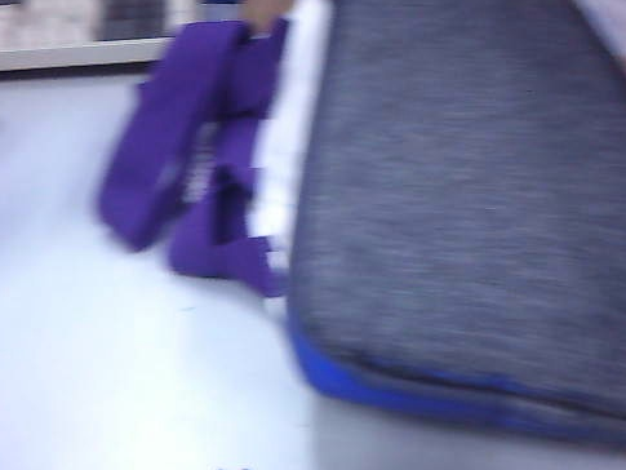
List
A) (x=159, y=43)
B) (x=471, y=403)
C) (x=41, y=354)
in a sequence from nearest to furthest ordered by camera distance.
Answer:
(x=471, y=403)
(x=41, y=354)
(x=159, y=43)

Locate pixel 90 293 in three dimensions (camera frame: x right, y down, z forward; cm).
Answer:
(-11.1, 2.9, 28.9)

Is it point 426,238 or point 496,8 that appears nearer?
point 426,238

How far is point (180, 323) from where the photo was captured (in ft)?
0.902

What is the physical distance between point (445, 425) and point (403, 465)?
2.6 centimetres

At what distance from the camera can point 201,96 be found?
31.7 cm

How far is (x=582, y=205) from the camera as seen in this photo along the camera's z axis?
25.3cm

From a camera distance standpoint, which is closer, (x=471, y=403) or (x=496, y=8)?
(x=471, y=403)

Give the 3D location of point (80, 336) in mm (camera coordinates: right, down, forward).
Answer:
(-108, 47, 268)

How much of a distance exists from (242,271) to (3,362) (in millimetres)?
113

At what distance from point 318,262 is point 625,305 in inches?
4.39

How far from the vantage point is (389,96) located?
11.88 inches

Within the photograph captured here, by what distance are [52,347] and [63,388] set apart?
25mm

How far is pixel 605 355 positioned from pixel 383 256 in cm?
8.1

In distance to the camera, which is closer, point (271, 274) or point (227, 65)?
point (271, 274)

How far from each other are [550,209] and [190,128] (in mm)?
183

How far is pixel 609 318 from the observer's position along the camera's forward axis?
213 mm

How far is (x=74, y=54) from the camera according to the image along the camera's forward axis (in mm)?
465

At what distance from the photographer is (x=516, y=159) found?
272mm

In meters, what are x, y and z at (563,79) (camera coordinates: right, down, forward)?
(0.132, -0.082, 0.320)

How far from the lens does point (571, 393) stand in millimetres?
191

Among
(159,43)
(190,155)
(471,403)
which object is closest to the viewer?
(471,403)

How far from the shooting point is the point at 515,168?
0.877 ft
